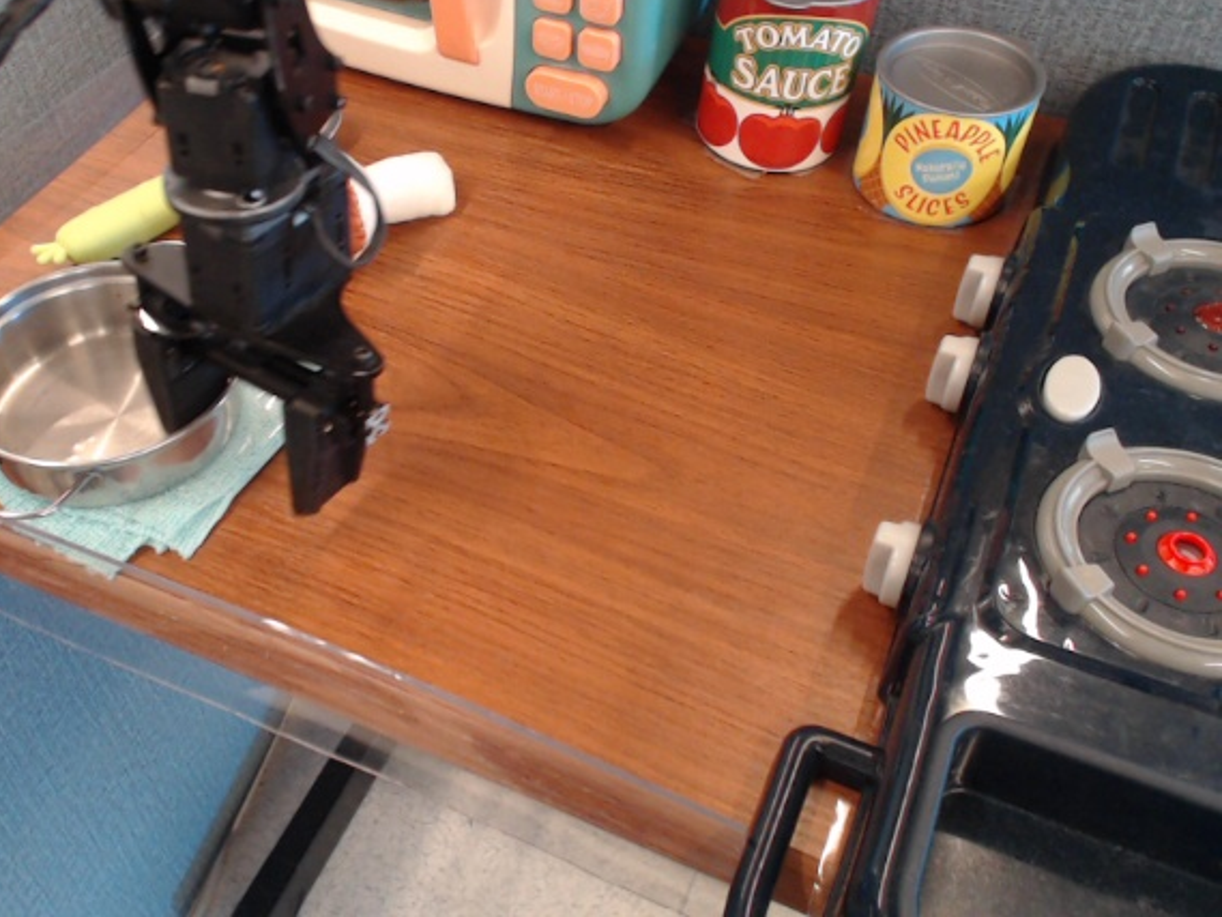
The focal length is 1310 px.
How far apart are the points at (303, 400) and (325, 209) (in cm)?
5.8
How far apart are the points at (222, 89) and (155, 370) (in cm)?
11.9
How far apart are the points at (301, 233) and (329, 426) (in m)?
0.058
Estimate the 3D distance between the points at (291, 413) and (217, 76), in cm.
10.3
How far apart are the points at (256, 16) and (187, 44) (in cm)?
4.6
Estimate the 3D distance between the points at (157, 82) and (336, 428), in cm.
11.3
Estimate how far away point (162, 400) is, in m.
0.436
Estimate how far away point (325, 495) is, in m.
0.416
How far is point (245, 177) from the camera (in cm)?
35.9
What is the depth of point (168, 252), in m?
0.419
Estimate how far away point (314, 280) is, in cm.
40.4
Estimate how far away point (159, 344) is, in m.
0.420
